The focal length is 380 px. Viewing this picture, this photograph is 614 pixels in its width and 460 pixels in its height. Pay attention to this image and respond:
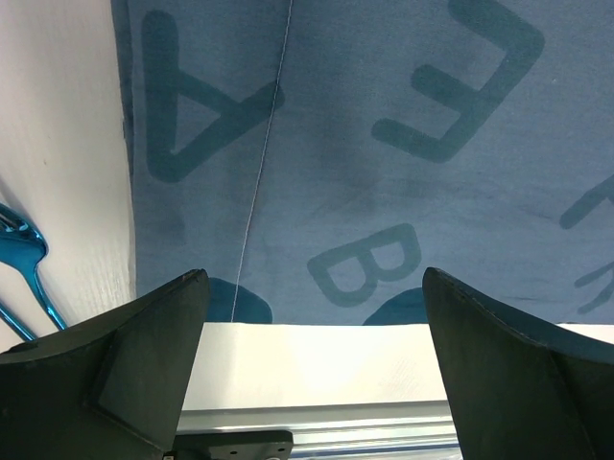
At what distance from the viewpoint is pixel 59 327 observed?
0.192 m

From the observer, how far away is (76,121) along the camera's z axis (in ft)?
0.429

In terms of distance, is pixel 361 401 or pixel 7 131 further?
pixel 361 401

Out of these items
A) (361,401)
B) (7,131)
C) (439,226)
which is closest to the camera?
(7,131)

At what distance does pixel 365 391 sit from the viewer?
0.295m

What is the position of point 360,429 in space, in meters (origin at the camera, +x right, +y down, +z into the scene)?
(0.045, 0.184, 0.344)

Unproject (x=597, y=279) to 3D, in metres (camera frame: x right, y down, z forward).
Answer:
(0.180, 0.031, 0.233)

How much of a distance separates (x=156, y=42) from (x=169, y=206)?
64mm

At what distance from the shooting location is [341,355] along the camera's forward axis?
0.254m

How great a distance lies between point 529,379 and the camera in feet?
0.246

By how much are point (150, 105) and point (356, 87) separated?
0.072 meters

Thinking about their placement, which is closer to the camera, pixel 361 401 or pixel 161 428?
pixel 161 428

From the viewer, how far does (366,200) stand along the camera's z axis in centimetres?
16.8

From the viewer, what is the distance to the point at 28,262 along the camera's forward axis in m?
0.166

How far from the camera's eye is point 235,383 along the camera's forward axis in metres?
0.260

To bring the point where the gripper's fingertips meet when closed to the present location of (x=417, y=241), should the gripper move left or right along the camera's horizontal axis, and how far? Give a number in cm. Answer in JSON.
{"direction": "right", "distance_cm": 5.3}

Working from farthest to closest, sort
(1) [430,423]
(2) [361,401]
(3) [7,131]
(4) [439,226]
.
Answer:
1. (1) [430,423]
2. (2) [361,401]
3. (4) [439,226]
4. (3) [7,131]

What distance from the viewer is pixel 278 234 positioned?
174mm

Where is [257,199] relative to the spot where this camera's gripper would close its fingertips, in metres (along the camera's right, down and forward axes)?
(-0.024, -0.032, 0.010)

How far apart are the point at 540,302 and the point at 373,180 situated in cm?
16.1

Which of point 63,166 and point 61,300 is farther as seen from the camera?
point 61,300

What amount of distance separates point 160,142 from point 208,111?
0.022 metres

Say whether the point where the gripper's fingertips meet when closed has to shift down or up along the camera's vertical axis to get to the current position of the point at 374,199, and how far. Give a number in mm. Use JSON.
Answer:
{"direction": "up", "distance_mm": 33}

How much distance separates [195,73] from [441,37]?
0.084 meters

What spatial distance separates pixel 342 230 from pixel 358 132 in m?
0.050

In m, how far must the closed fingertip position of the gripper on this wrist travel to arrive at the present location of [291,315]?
0.073

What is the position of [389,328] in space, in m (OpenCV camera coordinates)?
(0.050, 0.063, 0.240)
